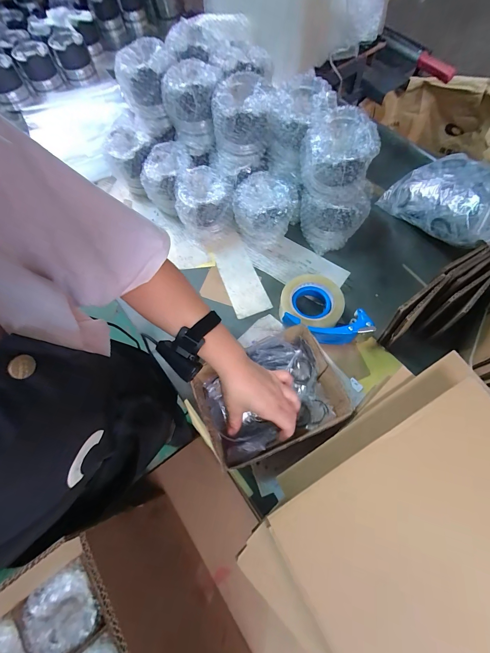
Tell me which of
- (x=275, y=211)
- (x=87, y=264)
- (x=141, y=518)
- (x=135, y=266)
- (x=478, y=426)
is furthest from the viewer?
(x=275, y=211)

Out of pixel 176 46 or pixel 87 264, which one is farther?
pixel 176 46

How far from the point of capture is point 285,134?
1.640 ft

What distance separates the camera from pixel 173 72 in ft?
1.79

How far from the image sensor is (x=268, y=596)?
0.32m

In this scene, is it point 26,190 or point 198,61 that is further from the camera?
point 198,61

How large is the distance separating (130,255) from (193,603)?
0.52 m

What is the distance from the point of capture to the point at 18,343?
174mm

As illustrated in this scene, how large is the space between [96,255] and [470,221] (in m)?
0.62

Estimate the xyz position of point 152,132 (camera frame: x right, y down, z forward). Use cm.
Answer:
(-21.0, -44.2, 63.1)

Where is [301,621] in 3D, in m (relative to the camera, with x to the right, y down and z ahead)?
(0.063, 0.327, 0.308)

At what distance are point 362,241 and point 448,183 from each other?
18.1 cm

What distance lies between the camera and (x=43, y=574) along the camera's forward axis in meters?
0.44

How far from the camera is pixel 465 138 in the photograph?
1135mm

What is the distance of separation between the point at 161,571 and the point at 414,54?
1517 millimetres

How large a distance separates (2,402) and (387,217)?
0.74m

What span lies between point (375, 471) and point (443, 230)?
1.577 feet

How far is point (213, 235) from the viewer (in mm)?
619

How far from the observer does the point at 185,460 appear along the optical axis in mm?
683

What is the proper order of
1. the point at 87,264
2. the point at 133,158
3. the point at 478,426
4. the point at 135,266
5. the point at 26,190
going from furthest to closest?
the point at 133,158 → the point at 478,426 → the point at 135,266 → the point at 87,264 → the point at 26,190

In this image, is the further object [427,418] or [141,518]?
[141,518]

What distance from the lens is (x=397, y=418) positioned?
1.194 ft

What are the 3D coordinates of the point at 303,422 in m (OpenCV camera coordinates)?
(0.097, 0.160, 0.460)
